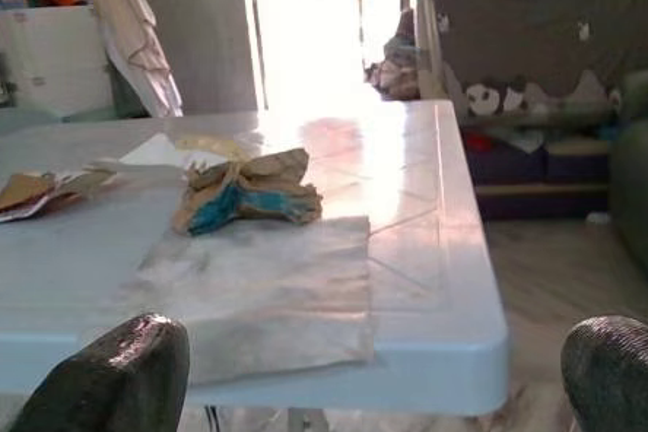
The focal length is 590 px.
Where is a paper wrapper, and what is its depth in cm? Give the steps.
Pixel: (263, 187)
Edges: (183, 198), (308, 185)
Size in the image = √((308 − 183)² + (198 − 185)²) = 126 px
Actual size ≈ 9.5 cm
Distance from the camera = focal length × actual size ÷ size in the image = 590 × 9.5 ÷ 126 = 44.5 cm
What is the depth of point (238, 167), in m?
0.44
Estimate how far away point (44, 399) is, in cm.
6.7
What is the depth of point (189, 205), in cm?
43.7
